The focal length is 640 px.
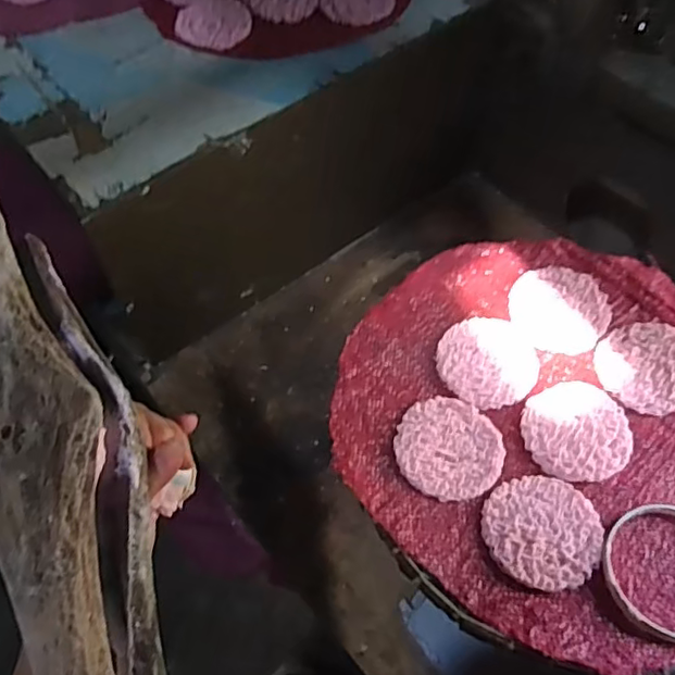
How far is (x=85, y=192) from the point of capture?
585 millimetres

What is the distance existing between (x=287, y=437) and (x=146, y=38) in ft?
1.48

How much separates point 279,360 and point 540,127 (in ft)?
1.46

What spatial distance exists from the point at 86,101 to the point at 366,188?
330 mm

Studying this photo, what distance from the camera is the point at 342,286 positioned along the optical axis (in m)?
0.82

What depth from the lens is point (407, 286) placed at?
54.4cm

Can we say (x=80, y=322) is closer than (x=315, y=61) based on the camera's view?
Yes

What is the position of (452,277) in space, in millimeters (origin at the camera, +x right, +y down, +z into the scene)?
(99, -47, 553)

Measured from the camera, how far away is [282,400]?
28.68 inches

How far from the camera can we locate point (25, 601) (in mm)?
236

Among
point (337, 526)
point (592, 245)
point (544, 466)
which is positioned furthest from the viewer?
point (592, 245)

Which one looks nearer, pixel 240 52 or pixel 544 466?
pixel 544 466

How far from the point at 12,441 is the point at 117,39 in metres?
0.59

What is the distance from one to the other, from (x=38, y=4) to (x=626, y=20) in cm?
70.9

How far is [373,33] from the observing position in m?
0.71

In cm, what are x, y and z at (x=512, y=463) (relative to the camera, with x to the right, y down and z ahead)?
(12.8, 9.5, 45.8)

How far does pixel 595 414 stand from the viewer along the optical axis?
0.47 metres

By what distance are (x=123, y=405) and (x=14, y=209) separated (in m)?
0.84

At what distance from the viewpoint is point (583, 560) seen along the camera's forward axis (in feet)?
1.34

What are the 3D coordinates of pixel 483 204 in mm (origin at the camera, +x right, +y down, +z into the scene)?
(201, -175, 905)

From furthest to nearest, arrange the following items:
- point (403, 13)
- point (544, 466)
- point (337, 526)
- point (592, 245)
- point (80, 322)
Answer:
1. point (592, 245)
2. point (403, 13)
3. point (337, 526)
4. point (544, 466)
5. point (80, 322)

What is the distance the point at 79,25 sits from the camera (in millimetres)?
737

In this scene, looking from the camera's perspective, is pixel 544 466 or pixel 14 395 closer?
pixel 14 395
